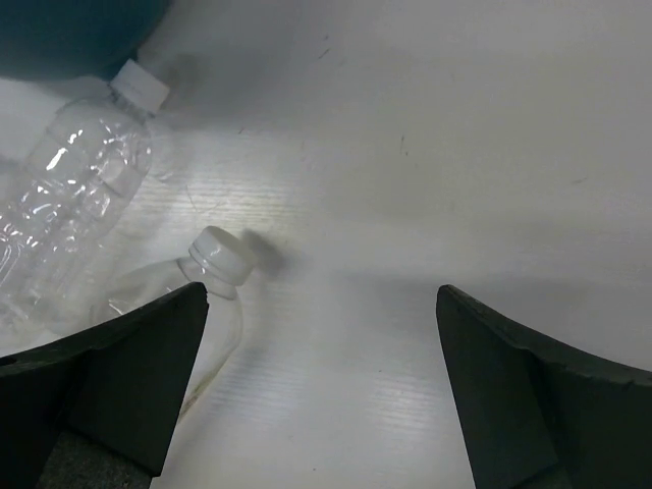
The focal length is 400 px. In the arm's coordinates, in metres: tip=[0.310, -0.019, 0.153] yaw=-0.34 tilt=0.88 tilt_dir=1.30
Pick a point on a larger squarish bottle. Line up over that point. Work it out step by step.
Larger squarish bottle: pixel (83, 173)
Spot straight below the gripper: (344, 269)
Offset right in the image ≈ -0.198 m
Offset up in the image ≈ 0.071 m
Image right, in the arm's axes = (cos(yaw), sin(yaw)) = (cos(-0.34), sin(-0.34)) = (0.943, -0.333)
Image up, in the arm's axes = (-sin(yaw), cos(yaw)) = (0.333, 0.943)
Move = offset right * image right + offset up * image up = -0.198 * (0.943, -0.333) + 0.071 * (0.333, 0.943) = (-0.163, 0.133) m
New position = tip + move = (0.310, -0.019) + (-0.163, 0.133) = (0.147, 0.114) m
Distance to move = sqrt((-0.163)^2 + 0.133^2) = 0.210 m
Lined up to begin with (within 0.02 m)? 0.210 >= 0.02, so no
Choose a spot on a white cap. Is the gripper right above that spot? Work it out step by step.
White cap: pixel (216, 249)
Spot straight below the gripper: (344, 269)
Offset right in the image ≈ -0.072 m
Offset up in the image ≈ 0.015 m
Image right, in the arm's axes = (cos(yaw), sin(yaw)) = (cos(-0.34), sin(-0.34)) = (0.943, -0.333)
Image up, in the arm's axes = (-sin(yaw), cos(yaw)) = (0.333, 0.943)
Move = offset right * image right + offset up * image up = -0.072 * (0.943, -0.333) + 0.015 * (0.333, 0.943) = (-0.063, 0.038) m
New position = tip + move = (0.310, -0.019) + (-0.063, 0.038) = (0.247, 0.019) m
Distance to move = sqrt((-0.063)^2 + 0.038^2) = 0.074 m
Lined up (within 0.02 m)? 0.074 >= 0.02, so no
